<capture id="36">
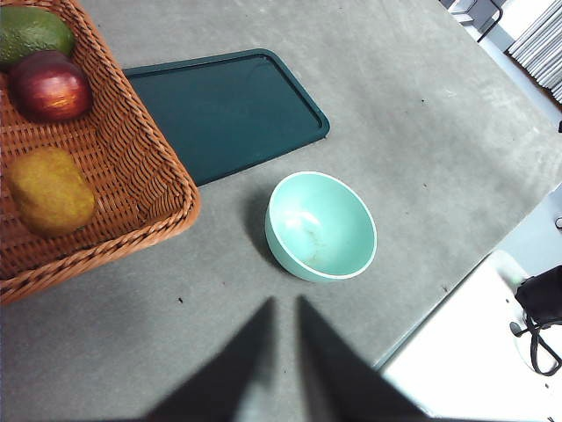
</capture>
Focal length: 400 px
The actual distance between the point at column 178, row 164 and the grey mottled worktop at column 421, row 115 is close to 0.473 meters.
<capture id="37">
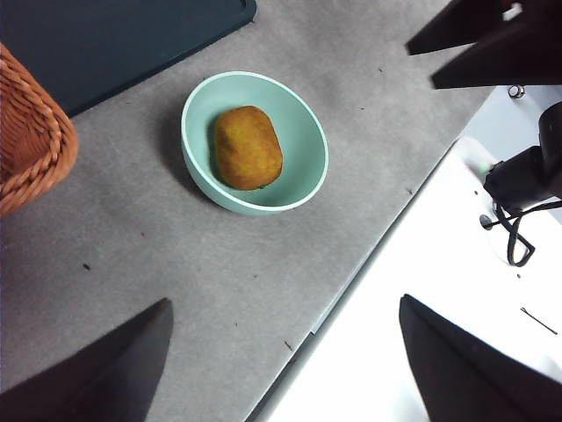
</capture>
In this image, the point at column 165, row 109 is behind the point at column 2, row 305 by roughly 0.099 meters.
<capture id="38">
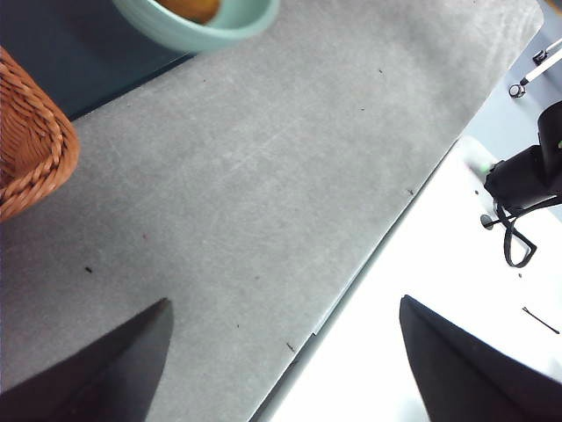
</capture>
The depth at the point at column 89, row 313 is 0.265 meters.
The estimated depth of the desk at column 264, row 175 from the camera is 0.362 meters.
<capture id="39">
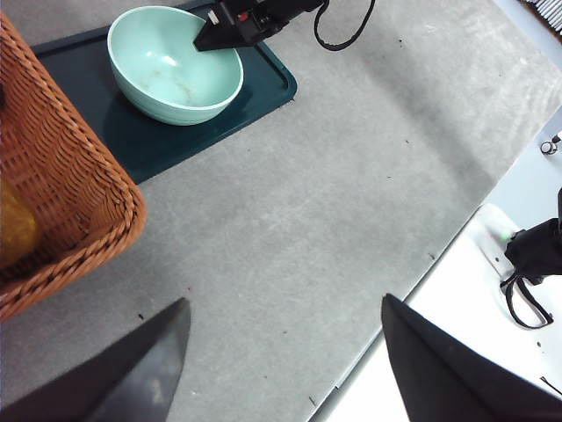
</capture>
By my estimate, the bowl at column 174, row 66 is 0.426 meters from the camera.
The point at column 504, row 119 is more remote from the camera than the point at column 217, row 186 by 0.257 meters.
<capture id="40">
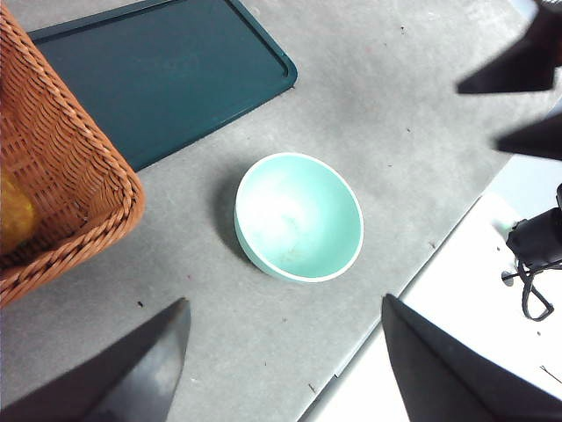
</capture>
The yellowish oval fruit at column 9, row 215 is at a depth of 0.264 meters.
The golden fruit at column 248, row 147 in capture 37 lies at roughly 0.313 meters from the camera.
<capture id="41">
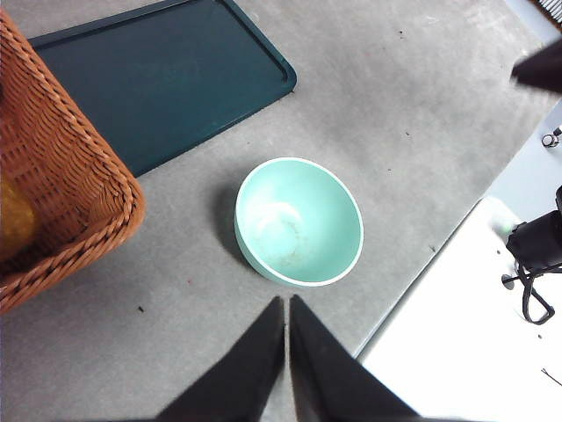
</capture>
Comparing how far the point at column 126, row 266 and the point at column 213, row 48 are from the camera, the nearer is the point at column 126, row 266.
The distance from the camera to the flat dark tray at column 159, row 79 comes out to 0.408 meters.
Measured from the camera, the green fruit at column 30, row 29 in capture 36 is 0.355 meters away.
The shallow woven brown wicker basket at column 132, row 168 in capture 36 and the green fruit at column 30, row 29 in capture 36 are 0.150 meters apart.
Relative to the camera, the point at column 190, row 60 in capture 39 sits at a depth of 0.426 meters.
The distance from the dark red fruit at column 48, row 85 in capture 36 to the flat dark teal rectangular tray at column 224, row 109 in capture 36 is 0.197 meters.
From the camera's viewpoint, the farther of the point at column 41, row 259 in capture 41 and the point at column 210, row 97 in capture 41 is the point at column 210, row 97 in capture 41.
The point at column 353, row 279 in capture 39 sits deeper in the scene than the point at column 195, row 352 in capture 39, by 0.087 meters.
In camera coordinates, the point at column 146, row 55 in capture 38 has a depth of 0.352 meters.
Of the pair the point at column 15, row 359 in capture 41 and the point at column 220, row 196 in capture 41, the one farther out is the point at column 220, row 196 in capture 41.
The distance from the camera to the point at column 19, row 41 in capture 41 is 0.303 meters.
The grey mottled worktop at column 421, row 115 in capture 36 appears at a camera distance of 0.675 meters.
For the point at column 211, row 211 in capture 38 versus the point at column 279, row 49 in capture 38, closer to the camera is the point at column 211, row 211 in capture 38.
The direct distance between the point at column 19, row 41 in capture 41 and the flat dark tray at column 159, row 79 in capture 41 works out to 0.128 meters.
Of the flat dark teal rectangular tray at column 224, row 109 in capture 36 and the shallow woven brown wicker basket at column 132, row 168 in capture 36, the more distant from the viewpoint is the flat dark teal rectangular tray.
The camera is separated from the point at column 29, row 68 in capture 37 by 0.302 meters.
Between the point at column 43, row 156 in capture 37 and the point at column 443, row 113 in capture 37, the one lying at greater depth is the point at column 443, row 113 in capture 37.
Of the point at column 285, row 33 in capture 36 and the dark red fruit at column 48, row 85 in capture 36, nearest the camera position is the dark red fruit at column 48, row 85 in capture 36.
